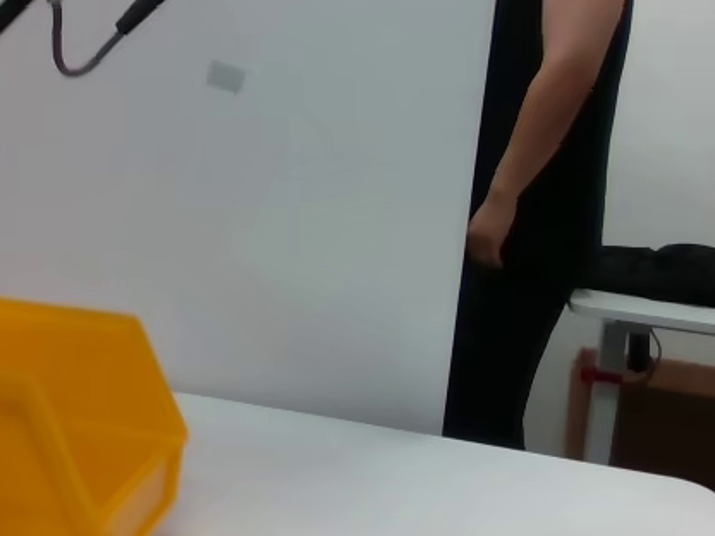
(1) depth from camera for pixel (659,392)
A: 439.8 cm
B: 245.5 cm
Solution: B: 245.5 cm
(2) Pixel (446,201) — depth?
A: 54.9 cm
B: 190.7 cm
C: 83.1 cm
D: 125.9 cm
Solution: C: 83.1 cm
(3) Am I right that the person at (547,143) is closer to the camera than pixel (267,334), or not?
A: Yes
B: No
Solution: B: No
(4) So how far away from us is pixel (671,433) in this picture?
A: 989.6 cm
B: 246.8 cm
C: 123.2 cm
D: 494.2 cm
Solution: B: 246.8 cm
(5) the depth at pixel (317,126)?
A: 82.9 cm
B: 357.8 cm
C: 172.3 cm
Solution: A: 82.9 cm
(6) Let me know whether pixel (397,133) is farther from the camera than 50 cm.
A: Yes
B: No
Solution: A: Yes
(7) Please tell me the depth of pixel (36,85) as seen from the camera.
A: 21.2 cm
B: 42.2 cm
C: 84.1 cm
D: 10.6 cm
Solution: C: 84.1 cm
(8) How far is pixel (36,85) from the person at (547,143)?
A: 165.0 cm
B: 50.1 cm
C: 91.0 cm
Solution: C: 91.0 cm
